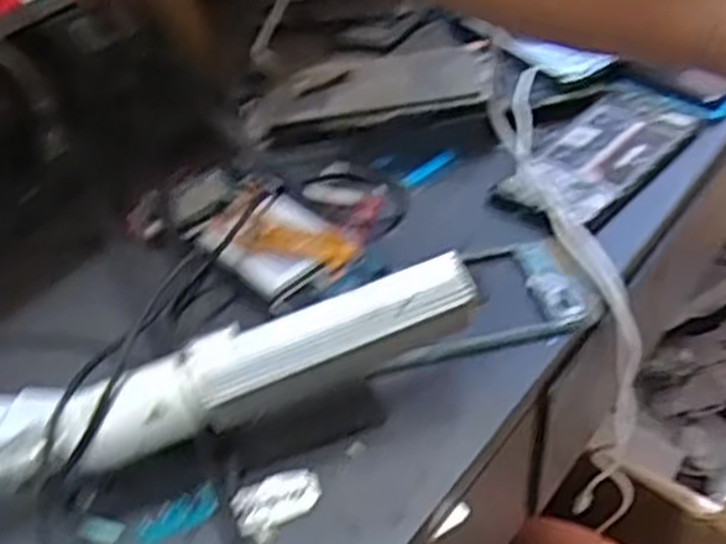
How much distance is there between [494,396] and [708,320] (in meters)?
0.751

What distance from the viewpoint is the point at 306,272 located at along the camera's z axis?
0.520 m

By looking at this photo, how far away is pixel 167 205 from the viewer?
0.571 meters

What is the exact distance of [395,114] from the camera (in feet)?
1.968

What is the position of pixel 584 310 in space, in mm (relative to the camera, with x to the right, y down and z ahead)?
(125, 22, 495)

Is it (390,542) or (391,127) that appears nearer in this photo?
(390,542)

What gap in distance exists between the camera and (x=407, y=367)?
0.472m

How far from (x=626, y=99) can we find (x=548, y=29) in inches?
9.60

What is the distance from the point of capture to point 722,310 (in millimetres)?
1122

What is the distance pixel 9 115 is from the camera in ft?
2.014

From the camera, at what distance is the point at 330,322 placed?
411 millimetres

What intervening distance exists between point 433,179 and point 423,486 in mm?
243

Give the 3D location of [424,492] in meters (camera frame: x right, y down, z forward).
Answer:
(0.030, 0.107, 0.426)

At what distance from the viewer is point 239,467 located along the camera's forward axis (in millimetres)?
437

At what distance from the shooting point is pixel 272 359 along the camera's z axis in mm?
406

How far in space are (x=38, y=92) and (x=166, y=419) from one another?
1.058 feet

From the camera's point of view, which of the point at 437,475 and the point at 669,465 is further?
the point at 669,465

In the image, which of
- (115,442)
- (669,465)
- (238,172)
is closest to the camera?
(115,442)

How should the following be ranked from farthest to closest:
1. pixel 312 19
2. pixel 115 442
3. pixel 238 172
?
pixel 312 19 → pixel 238 172 → pixel 115 442

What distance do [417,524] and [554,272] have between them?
0.585ft

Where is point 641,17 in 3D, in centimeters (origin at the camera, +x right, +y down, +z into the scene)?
(12.0, -10.9, 38.2)

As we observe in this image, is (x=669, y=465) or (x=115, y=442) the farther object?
(x=669, y=465)

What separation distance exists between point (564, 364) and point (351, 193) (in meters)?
0.186
